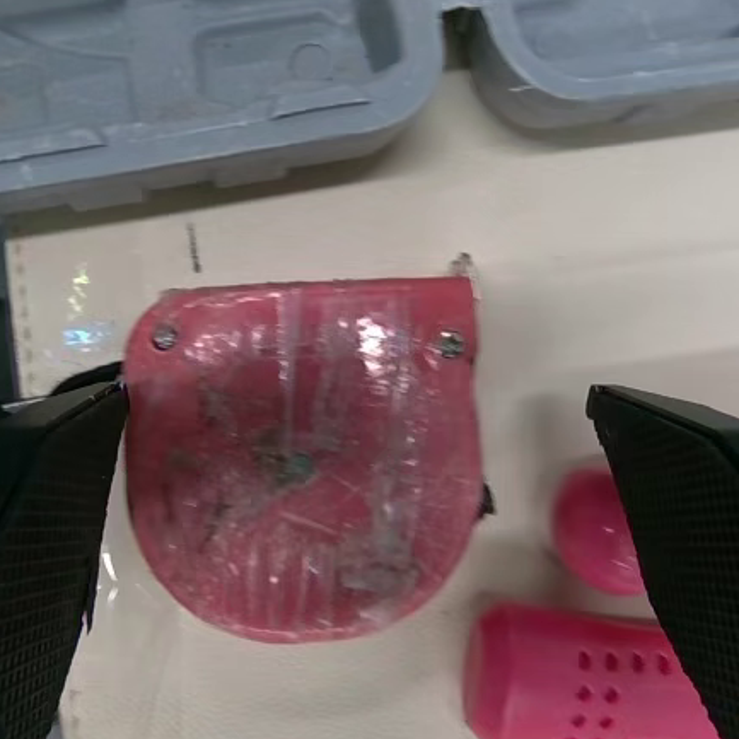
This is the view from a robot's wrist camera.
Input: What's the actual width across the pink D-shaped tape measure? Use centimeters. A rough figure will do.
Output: The pink D-shaped tape measure: about 5 centimetres.
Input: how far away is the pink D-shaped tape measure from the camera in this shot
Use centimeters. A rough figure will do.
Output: 10 centimetres from the camera.
